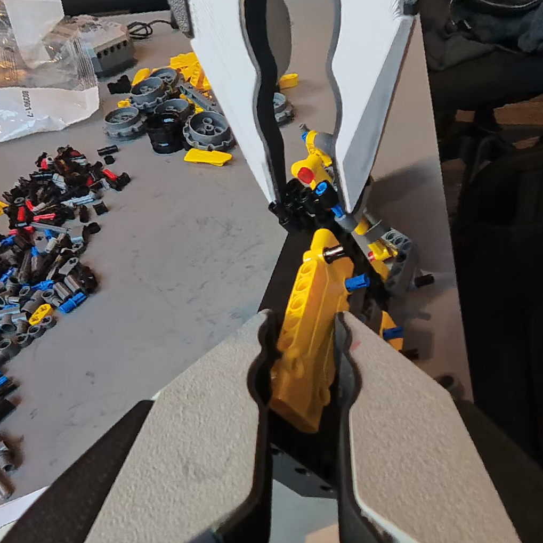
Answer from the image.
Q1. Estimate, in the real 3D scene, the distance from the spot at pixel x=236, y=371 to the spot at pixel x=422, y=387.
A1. 1.7 in.

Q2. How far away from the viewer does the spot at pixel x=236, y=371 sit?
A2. 4.0 in.

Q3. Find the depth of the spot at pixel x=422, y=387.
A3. 3.6 in.

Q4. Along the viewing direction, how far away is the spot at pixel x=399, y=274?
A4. 8.1 in.

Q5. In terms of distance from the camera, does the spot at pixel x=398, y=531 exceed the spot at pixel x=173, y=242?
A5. No.

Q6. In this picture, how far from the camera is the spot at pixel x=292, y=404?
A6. 4.7 in.

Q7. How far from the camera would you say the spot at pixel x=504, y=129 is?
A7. 51.1 in.

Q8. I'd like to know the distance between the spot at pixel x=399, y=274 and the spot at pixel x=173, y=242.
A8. 6.2 in.

